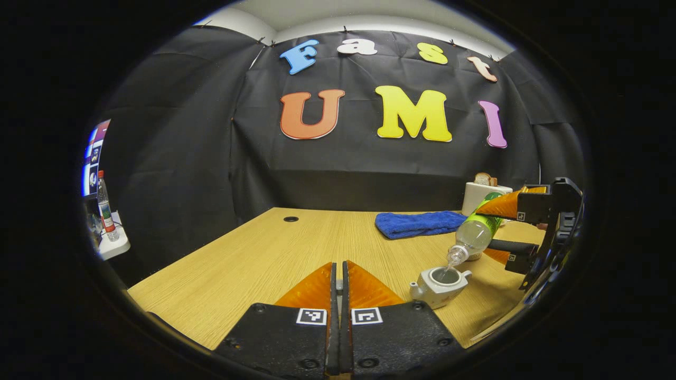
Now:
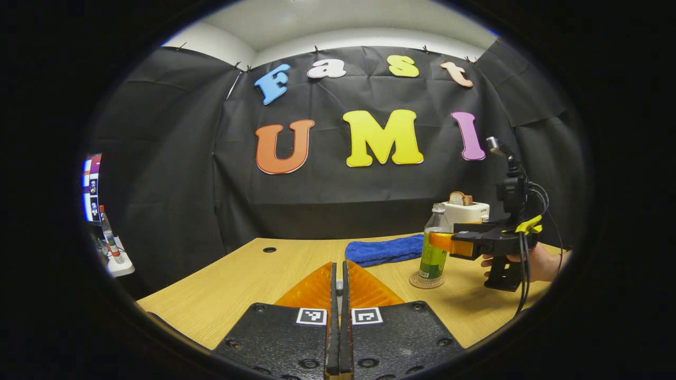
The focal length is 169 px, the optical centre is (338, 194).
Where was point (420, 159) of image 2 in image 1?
[449, 138]
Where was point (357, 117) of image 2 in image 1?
[389, 91]
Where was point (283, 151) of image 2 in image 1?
[311, 117]
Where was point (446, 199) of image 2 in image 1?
[471, 179]
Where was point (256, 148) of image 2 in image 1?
[281, 113]
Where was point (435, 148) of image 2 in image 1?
[463, 130]
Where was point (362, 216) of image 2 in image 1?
[390, 189]
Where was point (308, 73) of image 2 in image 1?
[338, 48]
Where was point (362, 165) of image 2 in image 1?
[392, 137]
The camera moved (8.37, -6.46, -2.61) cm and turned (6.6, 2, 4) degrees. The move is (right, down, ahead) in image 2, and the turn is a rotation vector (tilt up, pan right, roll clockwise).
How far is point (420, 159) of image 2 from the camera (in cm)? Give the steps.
In image 1: (449, 138)
Lens distortion: too large to triangulate
Depth by eye: about 63.5 cm
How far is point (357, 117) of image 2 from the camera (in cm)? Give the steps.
In image 1: (389, 91)
Lens distortion: too large to triangulate
Depth by eye: about 66.3 cm
